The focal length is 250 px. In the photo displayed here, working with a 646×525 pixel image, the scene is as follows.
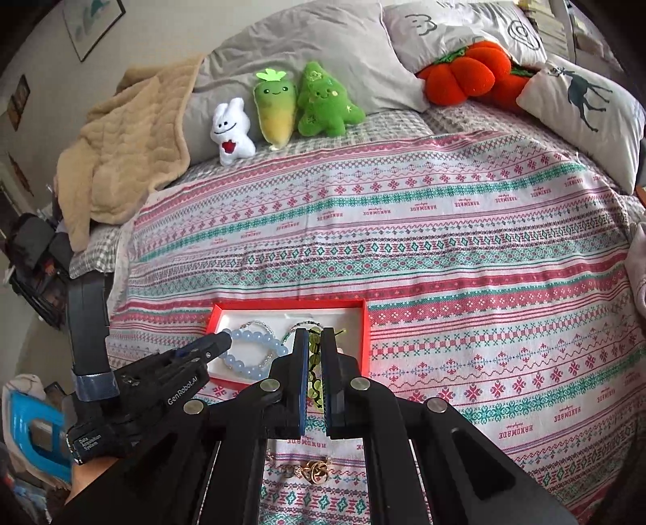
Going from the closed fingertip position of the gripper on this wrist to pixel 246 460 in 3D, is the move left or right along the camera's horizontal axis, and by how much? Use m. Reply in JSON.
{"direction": "left", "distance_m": 0.018}

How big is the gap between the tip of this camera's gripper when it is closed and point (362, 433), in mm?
67

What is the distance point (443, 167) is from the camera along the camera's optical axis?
344 millimetres

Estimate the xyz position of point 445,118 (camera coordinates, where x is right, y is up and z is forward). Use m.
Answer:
(0.345, 0.411, 0.500)

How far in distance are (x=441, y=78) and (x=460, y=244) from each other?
551mm

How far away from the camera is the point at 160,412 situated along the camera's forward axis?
0.385 ft

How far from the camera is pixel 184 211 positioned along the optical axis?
0.510m

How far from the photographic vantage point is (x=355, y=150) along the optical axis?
41.6cm

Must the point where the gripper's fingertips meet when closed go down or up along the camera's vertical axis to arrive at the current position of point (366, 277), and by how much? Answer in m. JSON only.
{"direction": "up", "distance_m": 0.031}

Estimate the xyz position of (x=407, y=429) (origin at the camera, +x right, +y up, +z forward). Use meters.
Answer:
(0.029, -0.050, 0.064)

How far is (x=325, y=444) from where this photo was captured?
0.658 feet

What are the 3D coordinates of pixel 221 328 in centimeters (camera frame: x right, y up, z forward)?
(-11.5, -6.7, 28.2)

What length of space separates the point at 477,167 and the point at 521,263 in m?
0.184

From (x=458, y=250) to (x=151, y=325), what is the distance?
492 mm

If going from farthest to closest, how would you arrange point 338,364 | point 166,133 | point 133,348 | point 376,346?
point 166,133 > point 133,348 > point 376,346 > point 338,364

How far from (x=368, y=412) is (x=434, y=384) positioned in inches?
7.20

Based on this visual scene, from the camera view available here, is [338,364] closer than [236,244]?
Yes

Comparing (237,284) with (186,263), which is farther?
(186,263)

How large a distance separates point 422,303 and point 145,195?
0.775 metres

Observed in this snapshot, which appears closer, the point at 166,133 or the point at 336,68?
the point at 336,68

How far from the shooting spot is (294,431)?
0.066 metres

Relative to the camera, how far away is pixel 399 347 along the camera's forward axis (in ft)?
0.804

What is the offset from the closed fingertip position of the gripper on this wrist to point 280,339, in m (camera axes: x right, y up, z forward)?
(-0.039, -0.034, 0.128)

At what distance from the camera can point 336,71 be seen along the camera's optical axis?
494mm

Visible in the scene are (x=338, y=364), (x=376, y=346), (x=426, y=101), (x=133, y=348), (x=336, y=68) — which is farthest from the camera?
(x=426, y=101)

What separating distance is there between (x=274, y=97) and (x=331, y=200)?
1.204 ft

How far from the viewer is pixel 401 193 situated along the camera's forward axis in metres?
0.358
